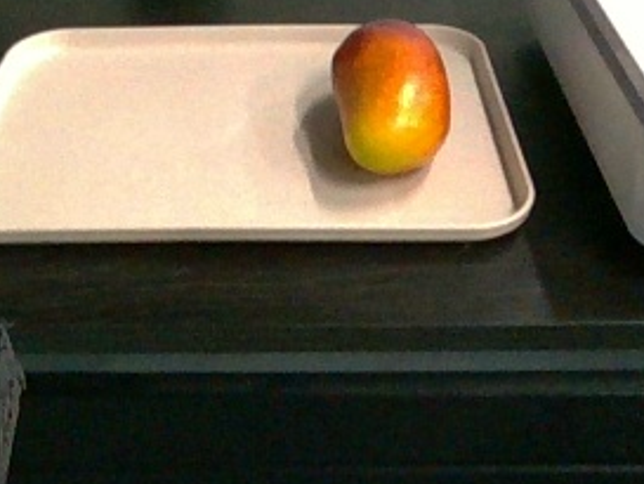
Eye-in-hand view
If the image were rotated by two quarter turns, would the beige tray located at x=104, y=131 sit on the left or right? right
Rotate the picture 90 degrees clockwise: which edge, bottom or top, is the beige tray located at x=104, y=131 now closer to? top
